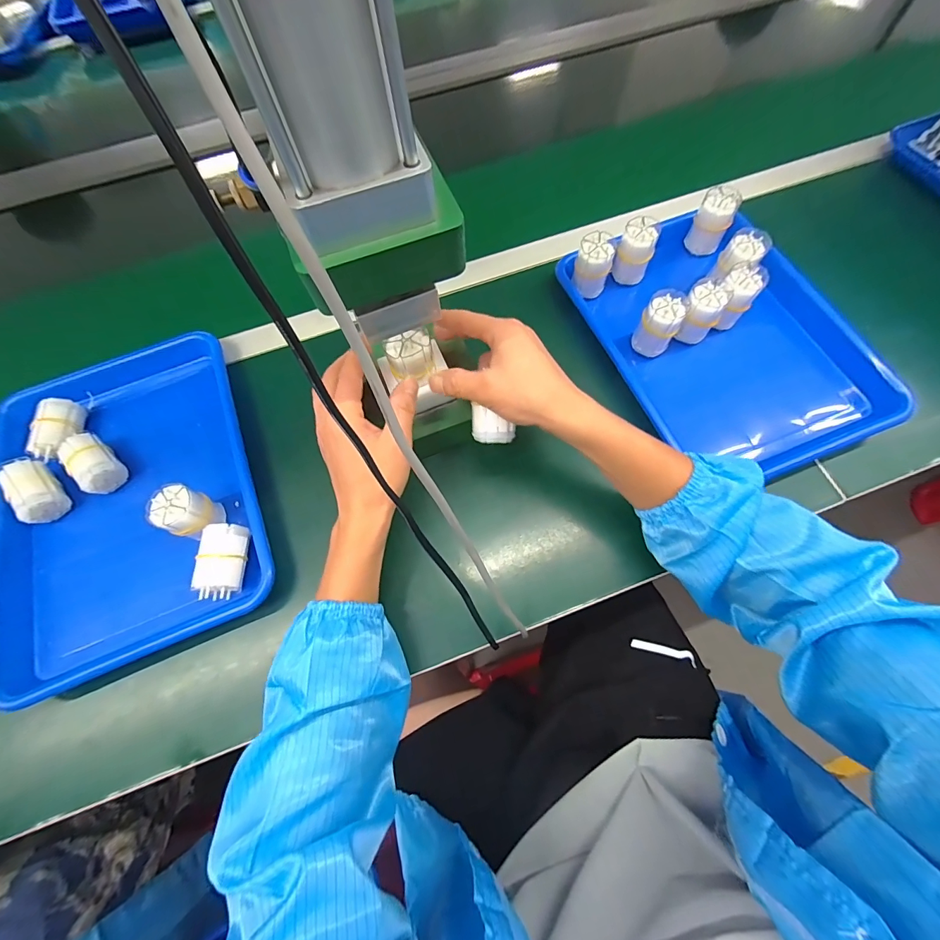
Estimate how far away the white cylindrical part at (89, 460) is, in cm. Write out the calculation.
Edges: (68, 437), (114, 491)
True size ~ 7.5 cm
Size in pixels = sqrt((114 - 68)**2 + (491 - 437)**2) = 71 px
Focal length ~ 410 px
Distance = focal length * true size / size in pixels = 410 * 7.5 / 71 = 43.3 cm
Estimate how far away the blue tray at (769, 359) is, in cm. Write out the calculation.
Edges: (665, 220), (822, 459)
True size ~ 32.2 cm
Size in pixels = sqrt((822 - 665)**2 + (459 - 220)**2) = 286 px
Distance = focal length * true size / size in pixels = 410 * 32.2 / 286 = 46.2 cm
